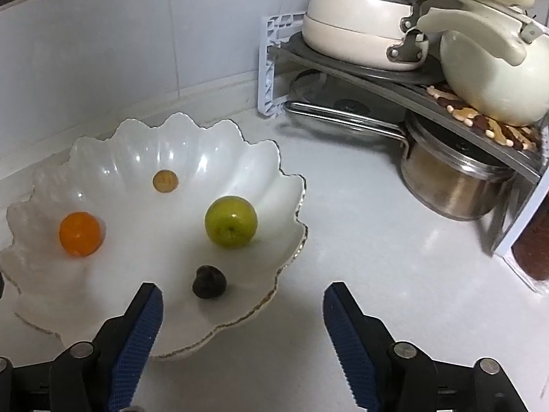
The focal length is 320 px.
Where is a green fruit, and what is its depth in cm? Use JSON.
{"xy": [231, 221], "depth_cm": 27.1}
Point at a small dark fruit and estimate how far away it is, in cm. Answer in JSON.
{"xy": [211, 283], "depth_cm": 24.6}
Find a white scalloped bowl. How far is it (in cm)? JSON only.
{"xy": [157, 239], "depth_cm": 30.6}
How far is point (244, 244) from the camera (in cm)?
28.3
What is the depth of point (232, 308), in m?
0.229
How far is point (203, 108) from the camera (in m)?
0.460
